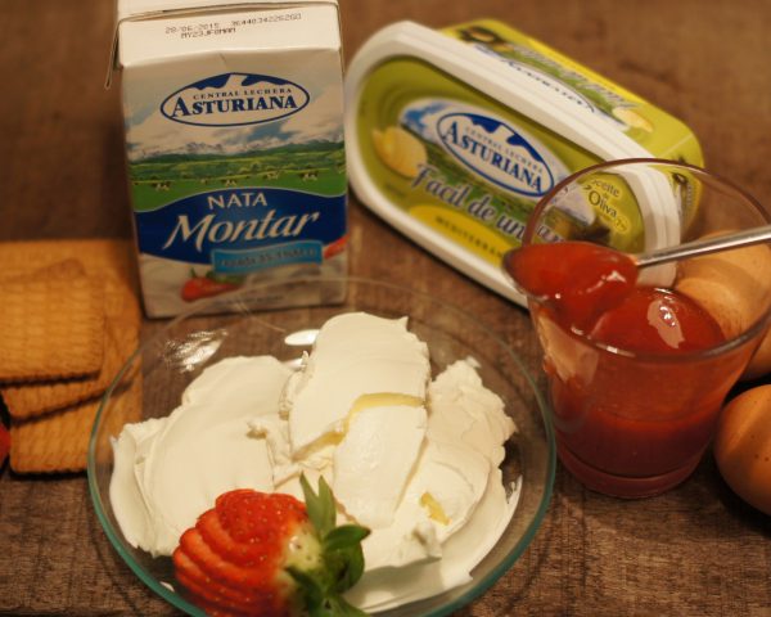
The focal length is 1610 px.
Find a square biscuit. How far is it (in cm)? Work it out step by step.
Location: (72, 432)
Edges: (10, 463), (140, 397)
Apparent size = √((140 - 10)² + (463 - 397)²) = 146 px
Actual size ≈ 4.0 cm
Distance = focal length · actual size / apparent size = 1610 · 4.0 / 146 = 44.1 cm
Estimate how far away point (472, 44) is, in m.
0.481
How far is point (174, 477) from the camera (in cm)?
42.9
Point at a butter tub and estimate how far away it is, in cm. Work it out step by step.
Location: (492, 140)
Edges: (346, 115), (700, 163)
Apparent size = √((700 - 346)² + (163 - 115)²) = 357 px
Actual size ≈ 10.7 cm
Distance = focal length · actual size / apparent size = 1610 · 10.7 / 357 = 48.3 cm
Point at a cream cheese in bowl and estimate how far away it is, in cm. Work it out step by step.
Location: (334, 436)
Edges: (115, 440), (500, 459)
Apparent size = √((500 - 115)² + (459 - 440)²) = 385 px
Actual size ≈ 10.2 cm
Distance = focal length · actual size / apparent size = 1610 · 10.2 / 385 = 42.7 cm
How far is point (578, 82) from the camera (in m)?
0.474
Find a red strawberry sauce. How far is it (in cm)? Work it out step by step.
Location: (630, 381)
Edges: (563, 242), (676, 481)
Apparent size = √((676 - 563)² + (481 - 242)²) = 264 px
Actual size ≈ 6.9 cm
Distance = focal length · actual size / apparent size = 1610 · 6.9 / 264 = 42.1 cm
